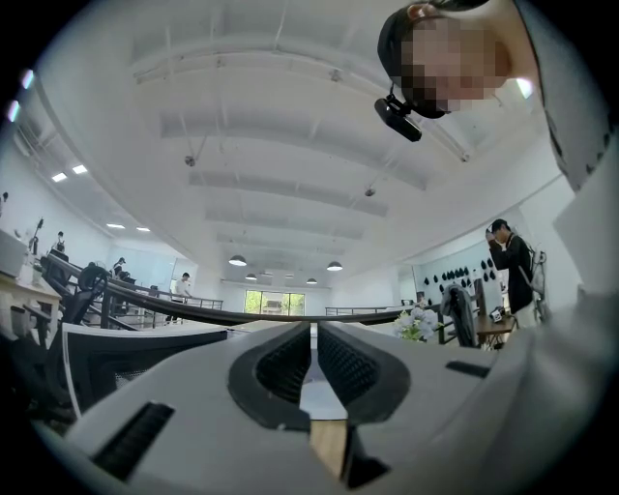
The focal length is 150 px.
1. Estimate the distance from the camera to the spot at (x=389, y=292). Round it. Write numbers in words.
four hundred eleven centimetres
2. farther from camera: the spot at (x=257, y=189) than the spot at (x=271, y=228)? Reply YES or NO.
NO
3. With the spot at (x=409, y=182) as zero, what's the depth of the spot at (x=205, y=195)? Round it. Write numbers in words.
seventy centimetres
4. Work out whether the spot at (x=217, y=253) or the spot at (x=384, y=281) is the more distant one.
the spot at (x=217, y=253)
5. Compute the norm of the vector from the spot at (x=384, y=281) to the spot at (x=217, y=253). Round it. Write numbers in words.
six hundred seventy-eight centimetres
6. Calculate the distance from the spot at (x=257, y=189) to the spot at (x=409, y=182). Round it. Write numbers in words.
three hundred fifty-seven centimetres
